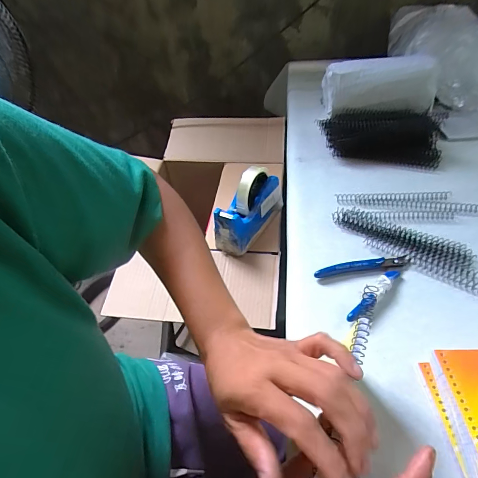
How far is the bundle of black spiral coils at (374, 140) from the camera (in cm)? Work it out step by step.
Edges: (317, 121), (446, 138)
Real span ≈ 22.8 cm
Apparent span = √((446 − 317)² + (138 − 121)²) = 130 px
Focal length ≈ 320 px
Depth = focal length × real span / apparent span = 320 × 22.8 / 130 = 56.1 cm
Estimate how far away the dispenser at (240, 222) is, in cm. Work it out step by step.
Edges: (275, 175), (217, 249)
Real span ≈ 17.4 cm
Apparent span = √((275 − 217)² + (249 − 175)²) = 94 px
Depth = focal length × real span / apparent span = 320 × 17.4 / 94 = 59.2 cm
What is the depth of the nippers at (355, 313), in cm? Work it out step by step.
Edges: (314, 276), (409, 260)
Real span ≈ 11.5 cm
Apparent span = √((409 − 314)² + (276 − 260)²) = 96 px
Depth = focal length × real span / apparent span = 320 × 11.5 / 96 = 38.3 cm
